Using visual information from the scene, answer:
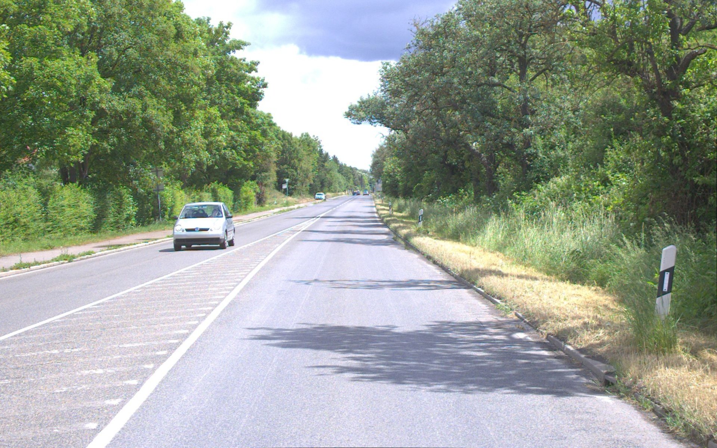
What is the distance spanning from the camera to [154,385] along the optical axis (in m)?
10.4

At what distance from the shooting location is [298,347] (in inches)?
524

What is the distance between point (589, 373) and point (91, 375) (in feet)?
14.4

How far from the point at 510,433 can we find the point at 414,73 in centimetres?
4826

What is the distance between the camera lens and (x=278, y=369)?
11.6 metres

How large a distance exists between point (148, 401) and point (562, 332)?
19.0ft

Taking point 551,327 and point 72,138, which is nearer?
point 551,327

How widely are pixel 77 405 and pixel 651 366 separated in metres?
4.66

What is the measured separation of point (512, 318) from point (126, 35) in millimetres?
40066

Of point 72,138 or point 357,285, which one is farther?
point 72,138

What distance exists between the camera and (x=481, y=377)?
11227 millimetres

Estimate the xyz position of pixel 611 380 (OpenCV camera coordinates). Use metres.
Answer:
(2.17, 1.35, 10.84)

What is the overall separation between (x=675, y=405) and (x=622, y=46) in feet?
46.0

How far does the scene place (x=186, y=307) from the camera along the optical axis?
17.9 metres

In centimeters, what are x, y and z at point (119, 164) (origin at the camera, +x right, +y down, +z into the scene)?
(-1064, -245, 5762)

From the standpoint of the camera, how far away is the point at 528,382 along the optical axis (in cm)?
1088

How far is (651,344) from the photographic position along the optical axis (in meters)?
11.8

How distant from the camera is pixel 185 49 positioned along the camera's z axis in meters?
55.4

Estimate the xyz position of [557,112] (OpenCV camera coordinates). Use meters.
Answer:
(6.64, -3.50, 42.14)

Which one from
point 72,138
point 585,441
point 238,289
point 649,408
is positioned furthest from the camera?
point 72,138

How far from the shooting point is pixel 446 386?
10.6m

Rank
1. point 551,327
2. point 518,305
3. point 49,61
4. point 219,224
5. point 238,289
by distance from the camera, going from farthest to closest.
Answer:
point 49,61, point 219,224, point 238,289, point 518,305, point 551,327
